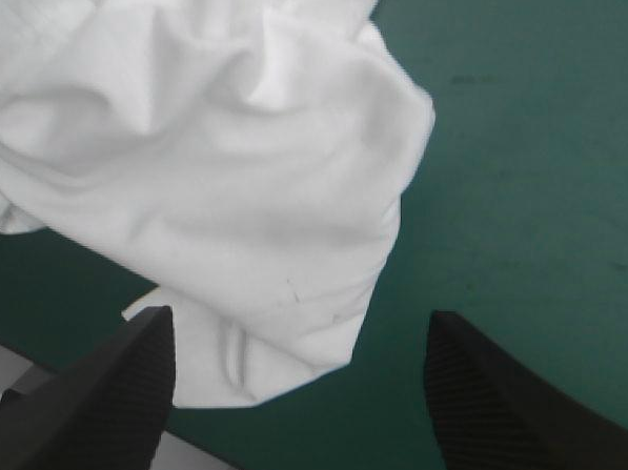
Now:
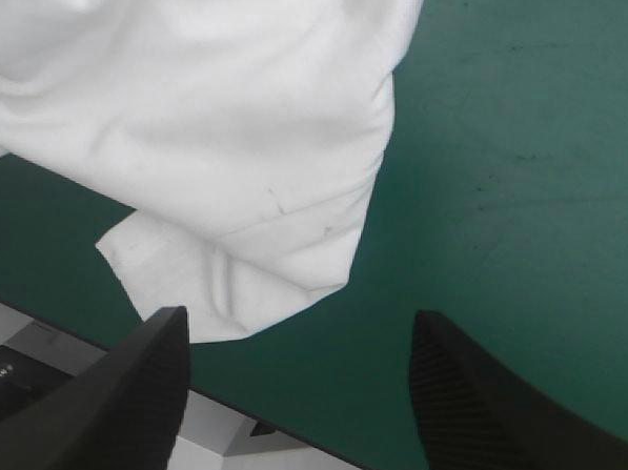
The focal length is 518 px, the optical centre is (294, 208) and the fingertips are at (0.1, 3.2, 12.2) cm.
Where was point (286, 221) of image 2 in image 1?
[300, 307]
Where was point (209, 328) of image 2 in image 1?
[221, 395]
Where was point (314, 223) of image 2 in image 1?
[324, 310]
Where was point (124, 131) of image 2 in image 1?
[162, 222]
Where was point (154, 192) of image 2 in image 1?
[183, 275]
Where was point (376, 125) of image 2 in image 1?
[383, 234]
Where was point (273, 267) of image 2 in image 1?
[284, 346]
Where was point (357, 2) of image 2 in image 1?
[374, 137]
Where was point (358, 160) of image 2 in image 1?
[366, 261]
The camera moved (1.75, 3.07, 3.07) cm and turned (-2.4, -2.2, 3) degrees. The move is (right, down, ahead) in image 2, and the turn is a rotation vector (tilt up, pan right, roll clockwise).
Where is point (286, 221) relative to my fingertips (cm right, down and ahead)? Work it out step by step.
In image 1: (300, 307)
Lens distortion: small
With the camera's turn undone = (300, 307) rotated by (2.4, 2.2, -3) degrees = (324, 284)
Parallax in y = 284 - 221 = 63 px
Pixels from centre = 284 - 208 = 76 px
Depth = (focal length * move down - pixels from centre * move ahead) / parallax = (518 * 3.07 - 76 * 3.07) / 63 = (1590.26 - 233.32) / 63 = 1356.94 / 63 = 21.5 cm
Right of the camera = (x - centre x) * depth / focal length = (286 - 294) * 21.5 / 518 = -0.3 cm
Down from the camera = (y - centre y) * depth / focal length = (221 - 208) * 21.5 / 518 = 0.5 cm
Offset = (right, down, depth) - fingertips = (-0.3, 0.5, 21.5) - (0.1, 3.2, 12.2) = (-0.4, -2.7, 9.3) cm
Between the fingers? no
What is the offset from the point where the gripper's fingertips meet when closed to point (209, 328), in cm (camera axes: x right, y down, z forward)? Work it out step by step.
In image 1: (221, 395)
Lens distortion: small
With the camera's turn undone = (221, 395) rotated by (2.4, 2.2, -3) degrees = (251, 373)
Parallax in y = 373 - 328 = 45 px
Pixels from centre = 373 - 208 = 165 px
Depth = (focal length * move down - pixels from centre * move ahead) / parallax = (518 * 3.07 - 165 * 3.07) / 45 = (1590.26 - 506.55) / 45 = 1083.71 / 45 = 24.1 cm
Right of the camera = (x - centre x) * depth / focal length = (209 - 294) * 24.1 / 518 = -4.0 cm
Down from the camera = (y - centre y) * depth / focal length = (328 - 208) * 24.1 / 518 = 5.6 cm
Offset = (right, down, depth) - fingertips = (-4.0, 5.6, 24.1) - (0.1, 3.2, 12.2) = (-4.1, 2.4, 11.9) cm
Between the fingers? no
